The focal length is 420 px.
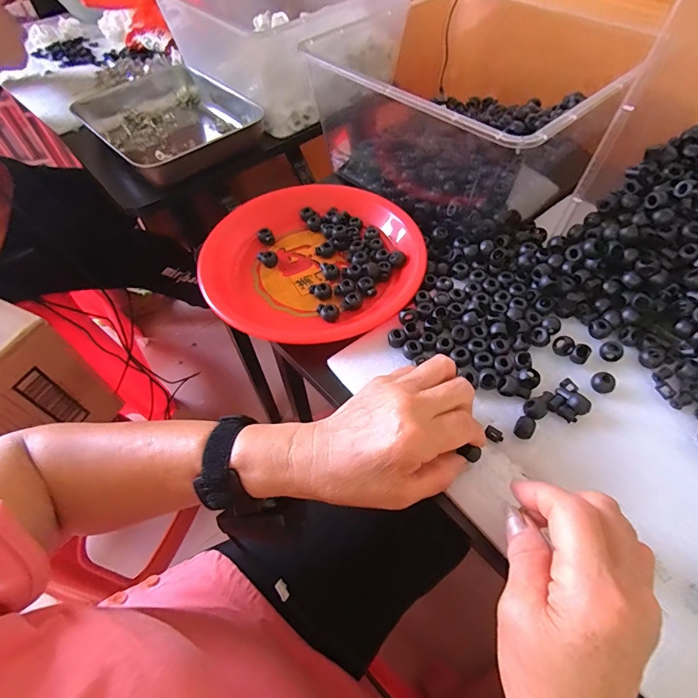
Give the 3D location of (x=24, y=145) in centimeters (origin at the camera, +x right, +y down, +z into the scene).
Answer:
(-92.2, -58.0, 118.3)

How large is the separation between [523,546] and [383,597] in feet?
0.807

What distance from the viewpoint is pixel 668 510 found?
288 mm

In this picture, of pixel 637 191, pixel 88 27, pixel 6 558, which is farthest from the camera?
pixel 88 27

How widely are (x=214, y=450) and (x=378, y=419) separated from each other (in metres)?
0.119

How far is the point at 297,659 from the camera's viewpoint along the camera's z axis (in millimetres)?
345

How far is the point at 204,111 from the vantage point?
70.7 cm

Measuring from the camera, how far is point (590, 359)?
360 millimetres

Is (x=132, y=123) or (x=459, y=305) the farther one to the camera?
(x=132, y=123)

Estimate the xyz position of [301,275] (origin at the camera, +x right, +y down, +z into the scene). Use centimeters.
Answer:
(-5.1, -7.9, 44.4)

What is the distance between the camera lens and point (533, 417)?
32.4 centimetres

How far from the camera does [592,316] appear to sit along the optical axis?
1.249ft

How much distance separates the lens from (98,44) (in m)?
0.836

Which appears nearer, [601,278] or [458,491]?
[458,491]

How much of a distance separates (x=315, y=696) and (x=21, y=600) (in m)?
0.218

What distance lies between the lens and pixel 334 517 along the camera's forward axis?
44.2 centimetres

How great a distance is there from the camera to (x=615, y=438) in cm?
31.8

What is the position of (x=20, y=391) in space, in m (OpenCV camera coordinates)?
(-0.417, 0.054, 0.527)

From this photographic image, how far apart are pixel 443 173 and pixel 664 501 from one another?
0.368m

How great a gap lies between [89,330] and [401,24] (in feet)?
2.599

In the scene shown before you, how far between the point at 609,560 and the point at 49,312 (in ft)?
2.974

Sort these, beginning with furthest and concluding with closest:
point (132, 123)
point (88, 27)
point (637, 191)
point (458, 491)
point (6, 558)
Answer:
point (88, 27) → point (132, 123) → point (637, 191) → point (458, 491) → point (6, 558)

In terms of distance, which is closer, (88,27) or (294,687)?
(294,687)
